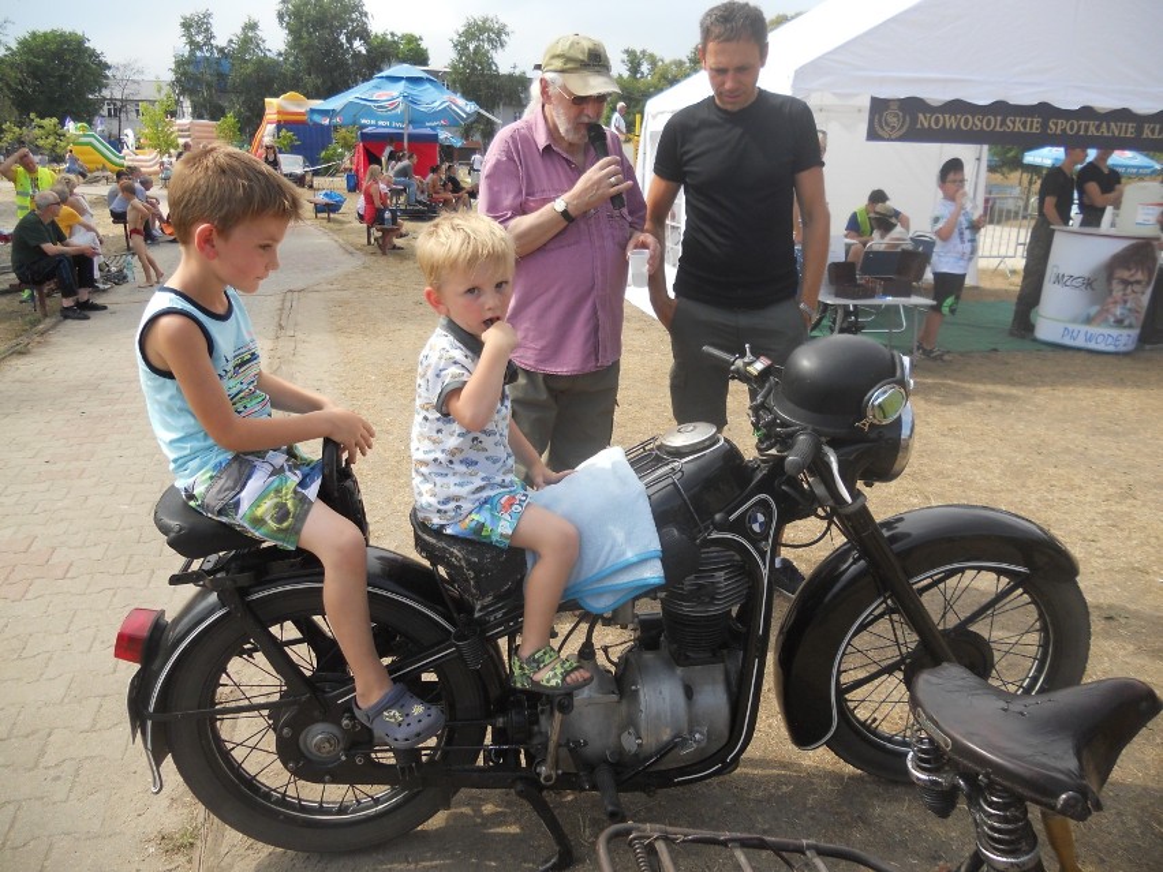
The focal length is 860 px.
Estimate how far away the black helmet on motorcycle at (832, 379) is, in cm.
213.1
